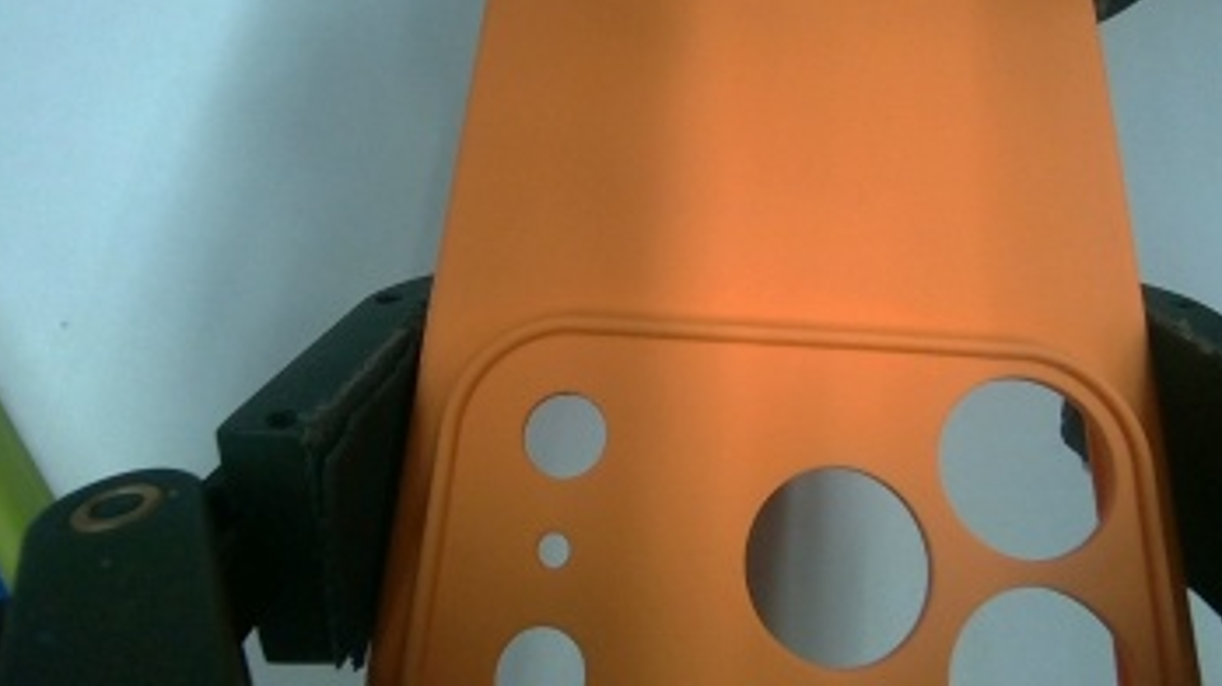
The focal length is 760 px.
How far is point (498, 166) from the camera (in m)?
0.07
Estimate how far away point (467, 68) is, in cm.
17.8
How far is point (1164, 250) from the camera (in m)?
0.17
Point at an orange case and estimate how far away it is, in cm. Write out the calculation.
Position in the image: (789, 232)
Opposite edges: (439, 266), (1132, 266)
Size in the image = 1132 − 439 = 693 px
Physical size ≈ 6.6 cm
Distance = focal length × physical size / size in the image = 760 × 6.6 / 693 = 7.2 cm
